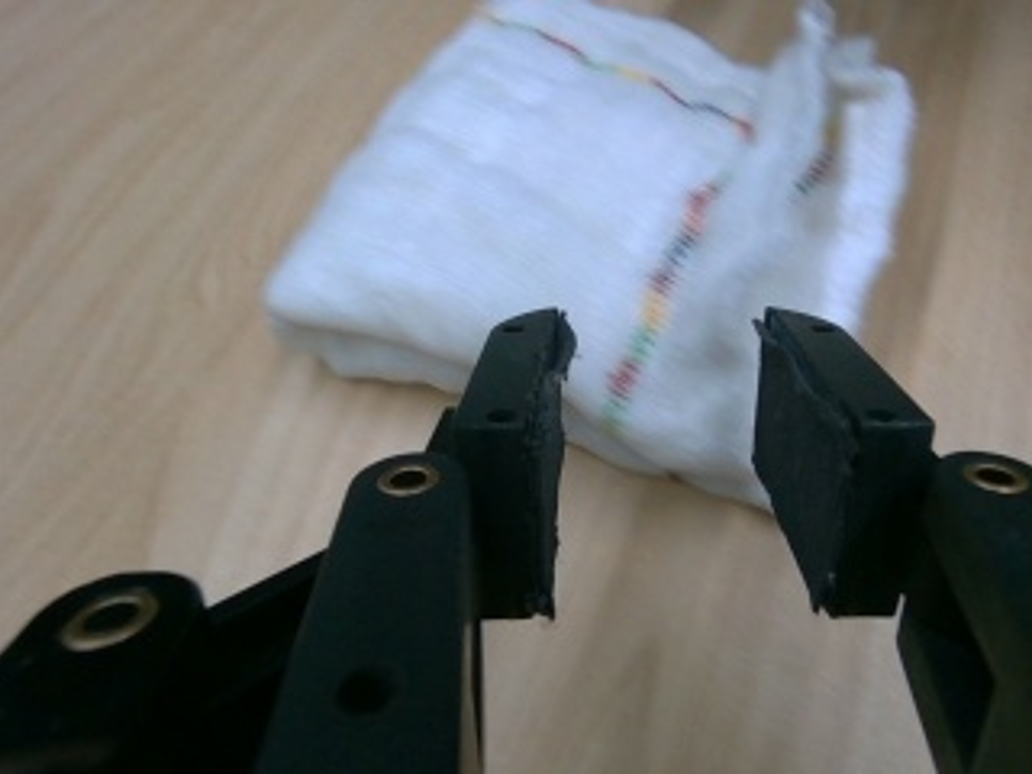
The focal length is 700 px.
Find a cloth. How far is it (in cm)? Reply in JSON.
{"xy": [653, 185], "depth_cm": 17.7}
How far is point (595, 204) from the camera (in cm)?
17.3
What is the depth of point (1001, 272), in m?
0.187
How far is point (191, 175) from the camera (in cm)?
23.0
